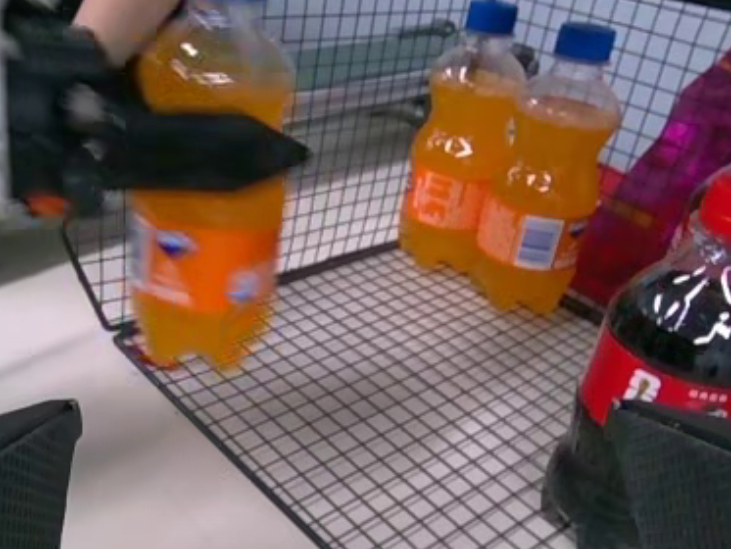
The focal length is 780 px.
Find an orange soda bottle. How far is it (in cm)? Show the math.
Position in the image: (541, 200)
Endpoints: (507, 308), (600, 25)
Apparent size = √((600 − 507)² + (308 − 25)²) = 298 px
Real size ≈ 15.5 cm
Distance = focal length × real size / apparent size = 780 × 15.5 / 298 = 40.6 cm
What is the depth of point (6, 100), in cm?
22.0
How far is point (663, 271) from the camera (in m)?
0.271
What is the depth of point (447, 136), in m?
0.458
